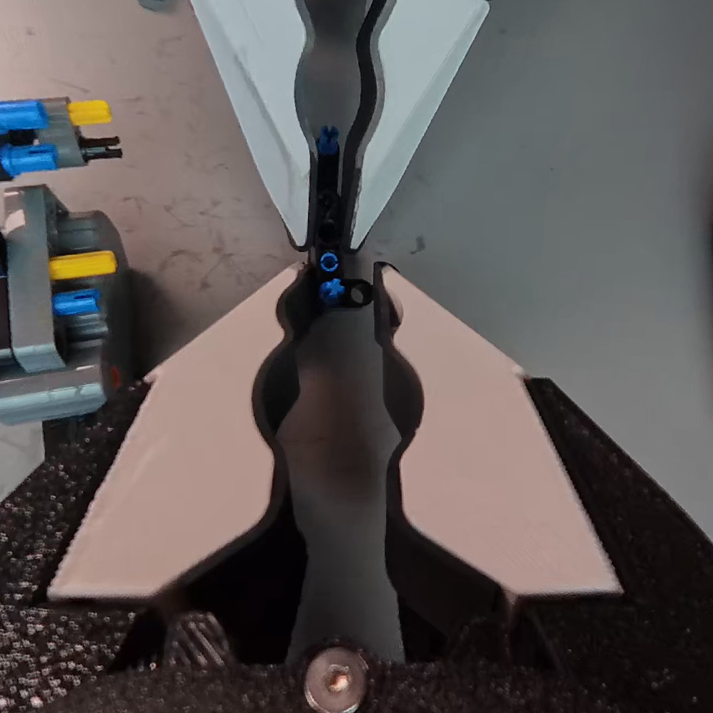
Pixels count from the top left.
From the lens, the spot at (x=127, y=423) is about three inches away.
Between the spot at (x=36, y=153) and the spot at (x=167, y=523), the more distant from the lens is the spot at (x=36, y=153).
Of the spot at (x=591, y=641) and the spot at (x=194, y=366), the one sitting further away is the spot at (x=194, y=366).
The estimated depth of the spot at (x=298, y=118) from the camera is five inches.
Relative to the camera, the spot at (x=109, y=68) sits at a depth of seven inches.
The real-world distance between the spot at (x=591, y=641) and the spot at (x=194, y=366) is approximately three inches.
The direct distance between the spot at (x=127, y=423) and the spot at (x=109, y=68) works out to five inches.
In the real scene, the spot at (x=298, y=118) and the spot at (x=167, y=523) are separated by four inches, point to point.
